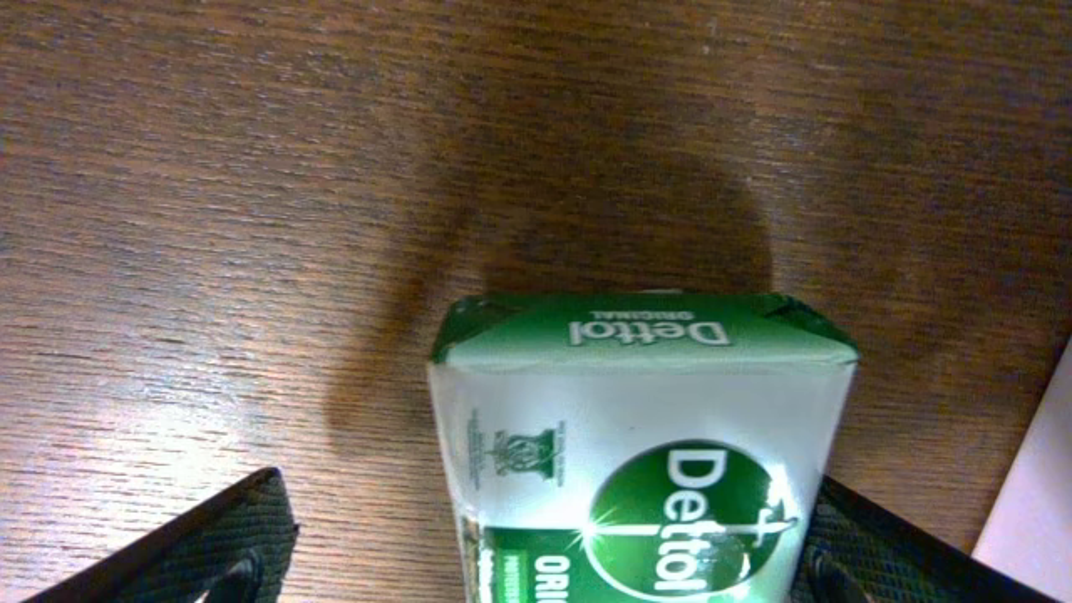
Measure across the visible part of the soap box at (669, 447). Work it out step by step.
Physical size ≈ 5.2 cm
Edge pixels: (441, 447), (829, 447)
Apparent size = 829 - 441 = 388 px
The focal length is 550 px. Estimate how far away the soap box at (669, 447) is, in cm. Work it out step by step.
Depth = focal length × physical size / apparent size = 550 × 5.2 / 388 = 7.4 cm
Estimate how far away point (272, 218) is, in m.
0.088
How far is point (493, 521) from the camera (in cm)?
7.5
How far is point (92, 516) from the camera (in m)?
0.113
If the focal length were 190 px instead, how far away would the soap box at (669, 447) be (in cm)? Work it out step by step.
Depth = focal length × physical size / apparent size = 190 × 5.2 / 388 = 2.5 cm
